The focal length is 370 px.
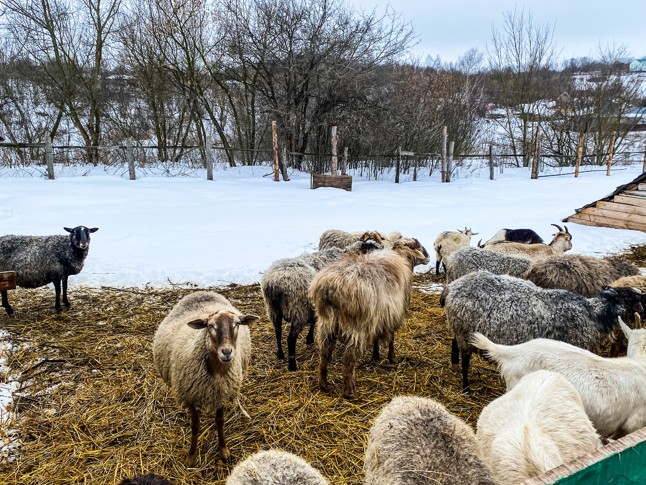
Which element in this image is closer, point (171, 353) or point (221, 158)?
point (171, 353)

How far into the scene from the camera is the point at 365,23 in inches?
669

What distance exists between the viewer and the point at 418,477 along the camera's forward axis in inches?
72.8

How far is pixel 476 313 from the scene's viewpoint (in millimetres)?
3766

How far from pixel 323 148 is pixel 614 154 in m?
21.5

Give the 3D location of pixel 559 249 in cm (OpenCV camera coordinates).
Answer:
(453, 14, 710)

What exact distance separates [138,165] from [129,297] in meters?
12.4

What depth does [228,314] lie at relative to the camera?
300cm

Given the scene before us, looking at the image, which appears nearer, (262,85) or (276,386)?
(276,386)

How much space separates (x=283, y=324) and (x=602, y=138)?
28612 millimetres

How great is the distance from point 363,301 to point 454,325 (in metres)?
1.04

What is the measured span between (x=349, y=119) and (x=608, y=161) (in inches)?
593

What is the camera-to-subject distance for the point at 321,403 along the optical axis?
3.81 m

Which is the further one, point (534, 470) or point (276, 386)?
point (276, 386)

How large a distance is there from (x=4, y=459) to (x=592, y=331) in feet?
17.6

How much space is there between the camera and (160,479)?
1797 mm

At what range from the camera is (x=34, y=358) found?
14.6ft

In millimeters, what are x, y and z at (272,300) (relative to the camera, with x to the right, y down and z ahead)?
(-619, 704, 4508)

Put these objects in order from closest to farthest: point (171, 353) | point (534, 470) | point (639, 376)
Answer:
point (534, 470) → point (639, 376) → point (171, 353)

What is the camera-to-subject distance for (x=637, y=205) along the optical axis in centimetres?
1016

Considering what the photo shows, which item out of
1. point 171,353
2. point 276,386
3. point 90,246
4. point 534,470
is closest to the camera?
point 534,470

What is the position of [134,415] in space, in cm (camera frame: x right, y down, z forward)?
(-184, 168, 361)

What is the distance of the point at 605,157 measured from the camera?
25875 mm
